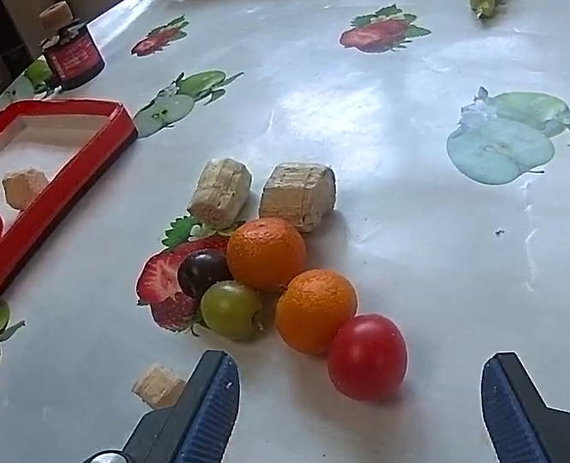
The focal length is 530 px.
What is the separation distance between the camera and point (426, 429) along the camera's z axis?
185 millimetres

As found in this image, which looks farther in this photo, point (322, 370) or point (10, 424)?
point (10, 424)

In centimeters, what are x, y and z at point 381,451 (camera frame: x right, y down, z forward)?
(3.5, 8.3, 18.4)

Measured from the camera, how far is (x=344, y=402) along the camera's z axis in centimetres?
20.3

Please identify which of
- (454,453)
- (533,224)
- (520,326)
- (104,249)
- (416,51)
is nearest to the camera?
(454,453)

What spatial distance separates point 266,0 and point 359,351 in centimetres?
46.9

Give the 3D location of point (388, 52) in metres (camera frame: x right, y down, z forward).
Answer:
(0.077, -0.138, 0.383)

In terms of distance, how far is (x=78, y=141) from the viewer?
0.432 meters

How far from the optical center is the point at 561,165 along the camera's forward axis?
9.94 inches

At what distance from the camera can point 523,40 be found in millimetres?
348

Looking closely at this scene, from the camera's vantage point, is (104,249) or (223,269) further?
(104,249)

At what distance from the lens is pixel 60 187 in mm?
346

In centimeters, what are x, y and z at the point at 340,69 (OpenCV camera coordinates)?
(4.0, -12.2, 38.3)

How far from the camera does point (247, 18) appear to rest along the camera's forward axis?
0.521 metres

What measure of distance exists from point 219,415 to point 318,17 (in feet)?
1.449

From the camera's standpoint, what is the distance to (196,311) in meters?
0.261

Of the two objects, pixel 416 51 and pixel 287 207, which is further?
pixel 416 51

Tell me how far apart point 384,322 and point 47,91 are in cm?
52.7

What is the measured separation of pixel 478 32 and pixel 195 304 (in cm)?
29.5

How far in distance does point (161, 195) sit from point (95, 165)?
71mm

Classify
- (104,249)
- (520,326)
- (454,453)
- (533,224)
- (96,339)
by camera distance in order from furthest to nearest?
(104,249) → (96,339) → (533,224) → (520,326) → (454,453)

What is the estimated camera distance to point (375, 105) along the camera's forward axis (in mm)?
337
